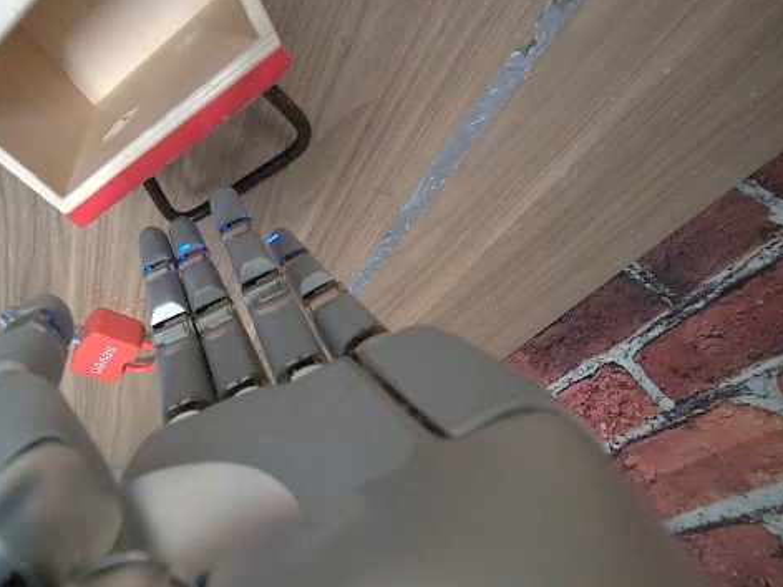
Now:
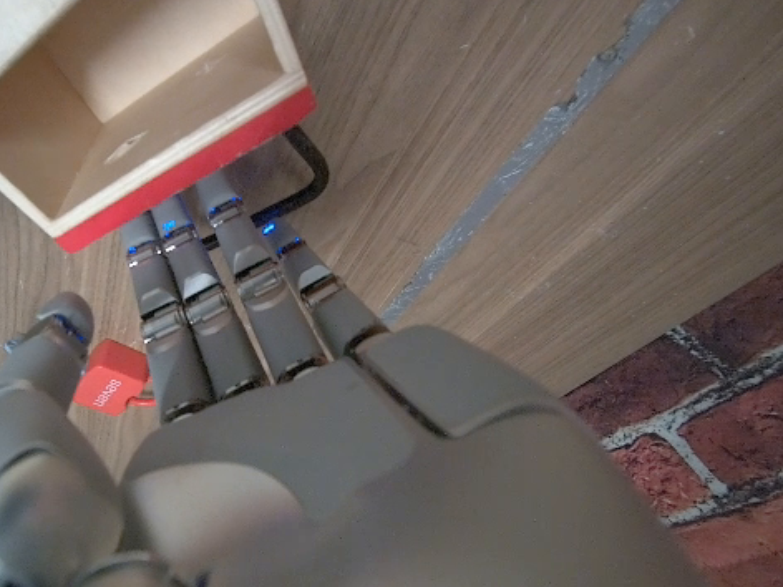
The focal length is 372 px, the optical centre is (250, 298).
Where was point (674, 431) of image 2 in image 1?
[630, 359]
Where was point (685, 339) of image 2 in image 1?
[640, 273]
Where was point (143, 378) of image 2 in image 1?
[138, 344]
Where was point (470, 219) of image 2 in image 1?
[442, 167]
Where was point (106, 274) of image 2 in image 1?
[96, 240]
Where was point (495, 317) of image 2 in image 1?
[468, 263]
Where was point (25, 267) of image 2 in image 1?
[14, 239]
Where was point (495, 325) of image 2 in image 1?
[469, 271]
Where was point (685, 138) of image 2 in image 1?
[635, 77]
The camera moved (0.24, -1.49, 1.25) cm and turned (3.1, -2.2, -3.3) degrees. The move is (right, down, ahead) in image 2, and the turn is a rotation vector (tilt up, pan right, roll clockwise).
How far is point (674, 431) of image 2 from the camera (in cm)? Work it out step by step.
Match in image 1: (630, 359)
Lens distortion: small, but non-square pixels can throw off triangulation
Depth by eye: about 33.5 cm
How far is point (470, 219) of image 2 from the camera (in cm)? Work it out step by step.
Match in image 1: (442, 167)
Lens distortion: small, but non-square pixels can throw off triangulation
Depth by eye: about 26.7 cm
